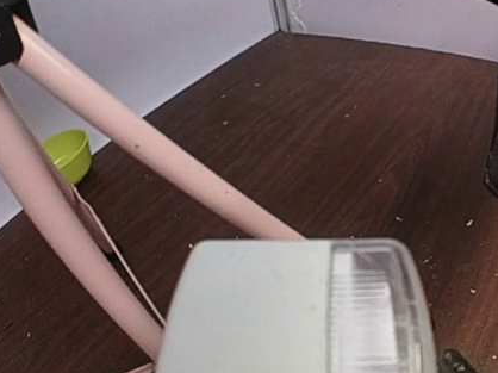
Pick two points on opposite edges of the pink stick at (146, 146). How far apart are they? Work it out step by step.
Physical size ≈ 1.2 cm
Edge pixels: (137, 158), (158, 131)
Apparent size = √((158 - 137)² + (158 - 131)²) = 34 px
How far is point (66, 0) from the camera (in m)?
0.48
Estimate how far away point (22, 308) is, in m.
0.34
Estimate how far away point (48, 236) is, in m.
0.15
